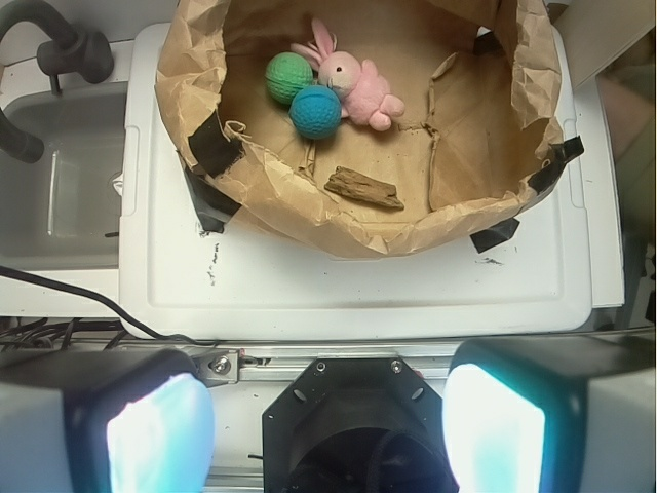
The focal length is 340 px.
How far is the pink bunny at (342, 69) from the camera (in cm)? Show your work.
True size ≈ 10.0 cm
Edge pixels: (313, 30), (387, 128)
Size in the image = √((387 - 313)² + (128 - 30)²) = 123 px
Distance = focal length · true size / size in the image = 340 · 10.0 / 123 = 27.6 cm
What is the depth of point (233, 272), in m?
0.288
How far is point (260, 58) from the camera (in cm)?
29.8
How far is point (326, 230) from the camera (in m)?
0.170
